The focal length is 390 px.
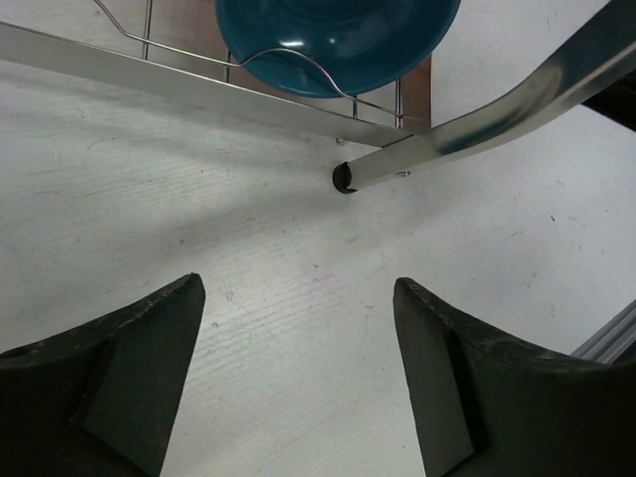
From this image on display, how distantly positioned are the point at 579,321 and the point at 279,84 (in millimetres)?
437

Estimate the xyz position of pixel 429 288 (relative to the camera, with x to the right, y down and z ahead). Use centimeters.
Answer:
(10.2, 4.0, 33.4)

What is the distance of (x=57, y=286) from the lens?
203 mm

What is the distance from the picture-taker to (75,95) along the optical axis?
8.34 inches

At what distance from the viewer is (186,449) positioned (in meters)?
0.230

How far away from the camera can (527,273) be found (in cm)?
40.3

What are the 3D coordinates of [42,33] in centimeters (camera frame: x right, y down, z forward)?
(-9.9, -7.7, 14.3)

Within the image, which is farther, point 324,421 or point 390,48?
point 324,421

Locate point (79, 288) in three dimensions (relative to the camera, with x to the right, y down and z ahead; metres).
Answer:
(-0.125, 0.025, 0.208)

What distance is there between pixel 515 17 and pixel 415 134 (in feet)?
1.028

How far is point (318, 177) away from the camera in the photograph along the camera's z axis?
11.24 inches

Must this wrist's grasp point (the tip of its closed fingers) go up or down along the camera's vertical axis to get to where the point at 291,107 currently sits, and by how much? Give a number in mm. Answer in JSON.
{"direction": "up", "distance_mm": 85}

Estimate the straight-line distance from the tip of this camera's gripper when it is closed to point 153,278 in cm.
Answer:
11.6

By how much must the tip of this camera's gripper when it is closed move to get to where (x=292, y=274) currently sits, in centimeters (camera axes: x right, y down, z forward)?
(-0.7, 0.6, 12.2)

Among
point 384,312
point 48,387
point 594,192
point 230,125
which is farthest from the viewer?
point 594,192

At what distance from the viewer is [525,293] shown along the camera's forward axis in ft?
1.311

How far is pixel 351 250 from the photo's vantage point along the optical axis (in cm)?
29.6

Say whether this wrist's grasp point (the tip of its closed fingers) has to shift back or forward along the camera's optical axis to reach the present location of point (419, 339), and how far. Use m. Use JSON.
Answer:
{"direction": "back", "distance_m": 0.039}

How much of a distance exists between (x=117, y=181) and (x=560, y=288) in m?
0.452

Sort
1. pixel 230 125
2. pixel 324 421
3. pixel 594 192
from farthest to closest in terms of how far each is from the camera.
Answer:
pixel 594 192
pixel 324 421
pixel 230 125

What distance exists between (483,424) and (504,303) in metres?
0.351

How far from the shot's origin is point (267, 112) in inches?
7.97

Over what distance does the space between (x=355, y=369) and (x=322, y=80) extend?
7.98 inches

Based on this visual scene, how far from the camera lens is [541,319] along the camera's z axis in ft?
1.348

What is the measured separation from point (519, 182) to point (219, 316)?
338 millimetres

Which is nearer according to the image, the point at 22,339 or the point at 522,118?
the point at 522,118
